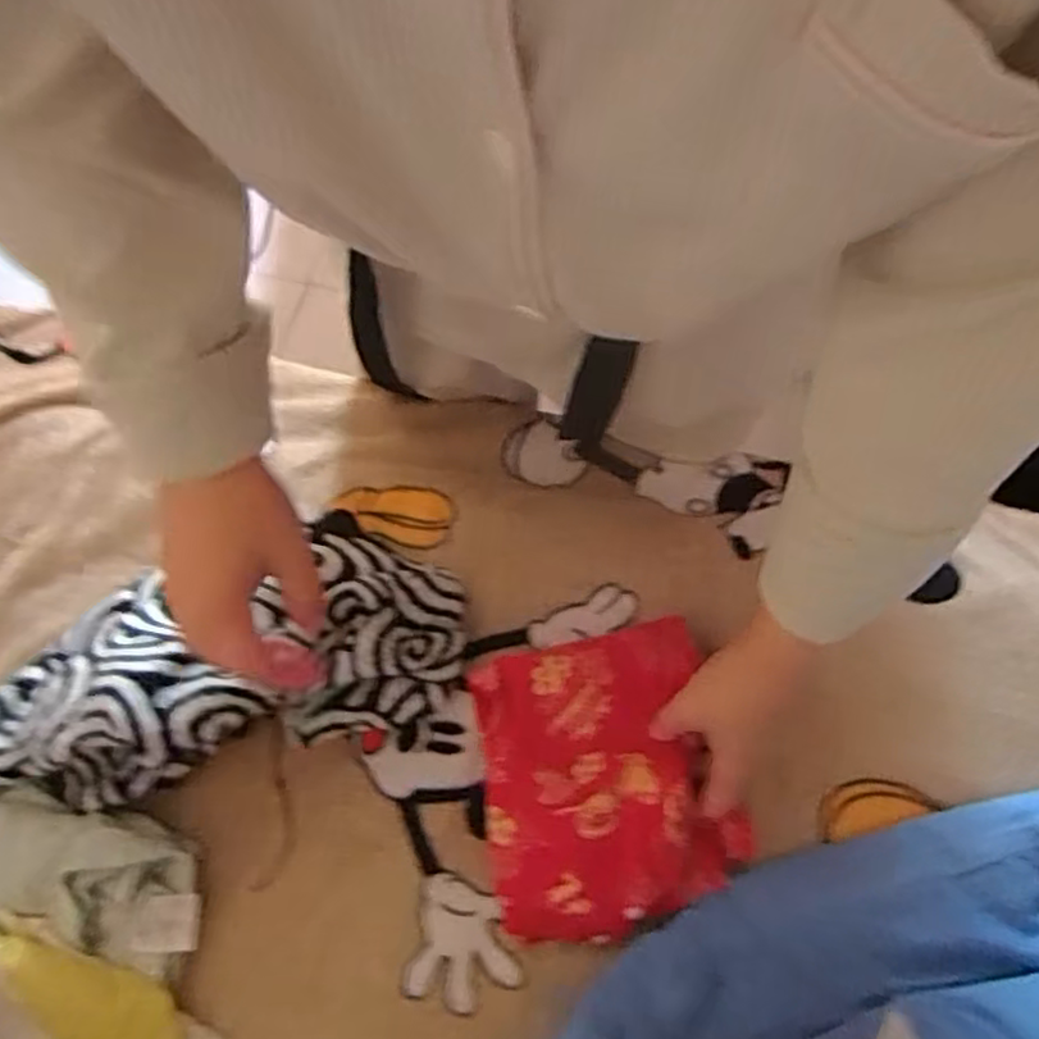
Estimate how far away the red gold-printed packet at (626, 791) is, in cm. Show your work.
Edge pixels: (560, 643), (622, 940)
Real span: about 17.7 cm
Span in the image = sqrt((622 - 560)^2 + (940 - 643)^2) = 303 px
Focal length: about 830 px
Distance from the camera = focal length * real span / span in the image = 830 * 17.7 / 303 = 48.5 cm
